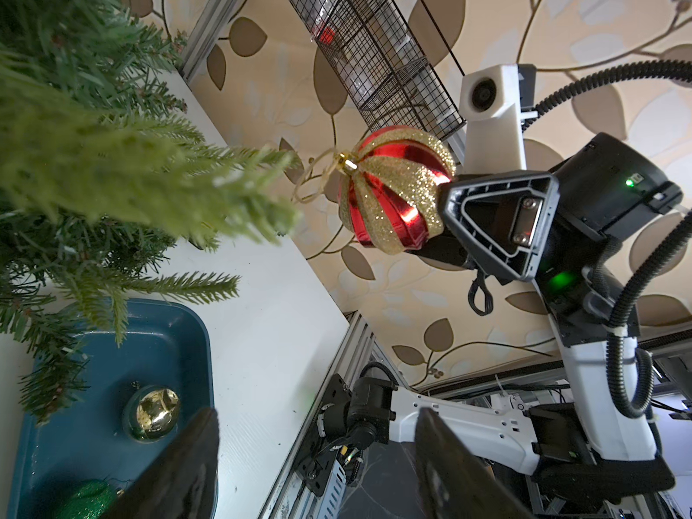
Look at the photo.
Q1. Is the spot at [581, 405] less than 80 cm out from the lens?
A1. yes

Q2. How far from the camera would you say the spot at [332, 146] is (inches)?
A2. approximately 26 in

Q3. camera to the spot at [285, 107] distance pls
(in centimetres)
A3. approximately 66 cm

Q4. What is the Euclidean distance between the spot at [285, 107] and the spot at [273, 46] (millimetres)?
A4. approximately 116 mm

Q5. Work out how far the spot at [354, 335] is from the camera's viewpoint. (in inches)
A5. approximately 29 in

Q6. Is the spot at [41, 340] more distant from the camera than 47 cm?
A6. no

